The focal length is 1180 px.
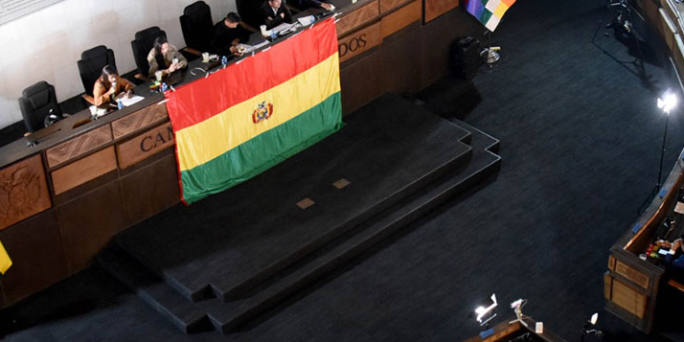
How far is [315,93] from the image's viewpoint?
13508 millimetres

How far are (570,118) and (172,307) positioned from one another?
5.67 m

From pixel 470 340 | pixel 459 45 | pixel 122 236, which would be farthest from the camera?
pixel 459 45

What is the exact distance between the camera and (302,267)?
1214 cm

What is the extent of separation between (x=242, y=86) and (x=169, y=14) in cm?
219

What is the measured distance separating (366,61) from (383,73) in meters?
0.40

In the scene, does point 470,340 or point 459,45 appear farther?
point 459,45

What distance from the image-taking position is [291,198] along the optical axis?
506 inches

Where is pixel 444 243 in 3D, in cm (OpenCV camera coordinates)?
(110, 78, 1260)

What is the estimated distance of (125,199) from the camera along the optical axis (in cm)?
1236

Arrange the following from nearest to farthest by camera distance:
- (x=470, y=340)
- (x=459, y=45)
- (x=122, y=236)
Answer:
(x=470, y=340) → (x=122, y=236) → (x=459, y=45)

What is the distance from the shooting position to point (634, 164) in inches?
537

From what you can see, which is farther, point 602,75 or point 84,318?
point 602,75

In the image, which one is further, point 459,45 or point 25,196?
point 459,45

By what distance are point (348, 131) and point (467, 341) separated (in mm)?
4237

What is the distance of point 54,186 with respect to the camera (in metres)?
11.7

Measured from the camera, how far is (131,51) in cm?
1420

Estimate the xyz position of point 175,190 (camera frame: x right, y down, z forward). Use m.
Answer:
(-1.79, 0.21, 12.79)

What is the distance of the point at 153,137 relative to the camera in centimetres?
1229

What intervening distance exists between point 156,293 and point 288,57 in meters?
3.02

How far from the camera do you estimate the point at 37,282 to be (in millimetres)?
12074

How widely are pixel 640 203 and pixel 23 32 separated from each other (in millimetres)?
7012

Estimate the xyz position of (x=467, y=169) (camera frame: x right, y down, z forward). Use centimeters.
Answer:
(143, -2, 1343)
